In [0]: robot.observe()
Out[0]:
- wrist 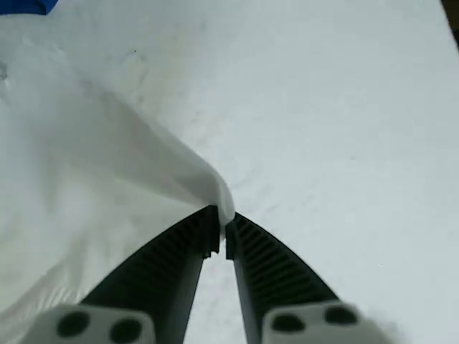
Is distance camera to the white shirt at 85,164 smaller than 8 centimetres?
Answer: No.
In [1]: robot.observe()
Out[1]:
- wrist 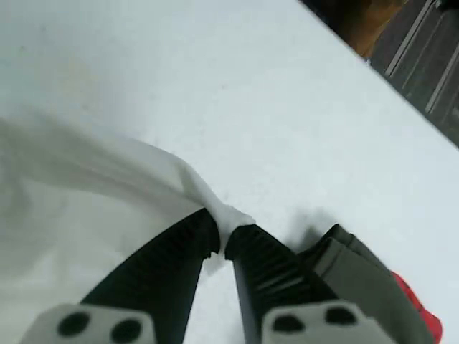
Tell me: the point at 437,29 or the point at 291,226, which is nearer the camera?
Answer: Looks like the point at 291,226.
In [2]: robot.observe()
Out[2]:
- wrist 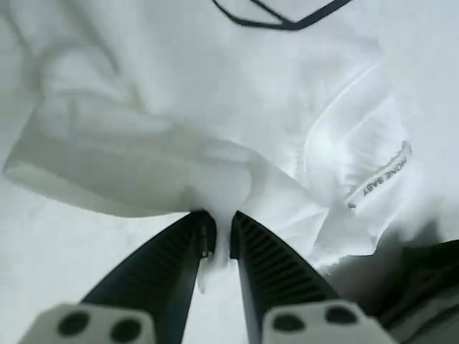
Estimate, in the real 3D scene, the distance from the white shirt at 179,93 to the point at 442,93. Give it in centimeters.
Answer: Approximately 16.4 centimetres.
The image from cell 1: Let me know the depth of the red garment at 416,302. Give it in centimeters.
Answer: Estimated at 34.2 centimetres.
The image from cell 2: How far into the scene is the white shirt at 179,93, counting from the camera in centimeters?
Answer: 15.3 centimetres from the camera.
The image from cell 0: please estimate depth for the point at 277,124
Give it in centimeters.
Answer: Estimated at 28.1 centimetres.
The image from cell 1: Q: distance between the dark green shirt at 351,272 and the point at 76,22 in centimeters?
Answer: 35.7 centimetres
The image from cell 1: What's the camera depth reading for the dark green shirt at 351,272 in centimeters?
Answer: 30.7 centimetres from the camera.
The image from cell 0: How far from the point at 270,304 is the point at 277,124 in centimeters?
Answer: The distance is about 23.0 centimetres.
